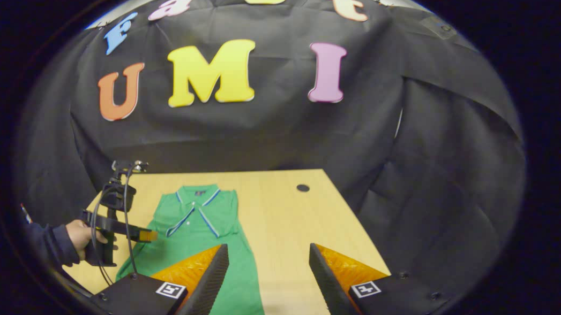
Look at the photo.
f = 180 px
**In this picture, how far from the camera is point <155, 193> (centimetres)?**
56.3 cm

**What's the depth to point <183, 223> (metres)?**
0.426 m

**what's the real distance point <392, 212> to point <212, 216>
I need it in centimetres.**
91.1 cm

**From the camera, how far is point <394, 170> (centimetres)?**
77.5 cm

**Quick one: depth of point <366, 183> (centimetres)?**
91.7 cm

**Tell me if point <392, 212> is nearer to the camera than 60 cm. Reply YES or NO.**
NO

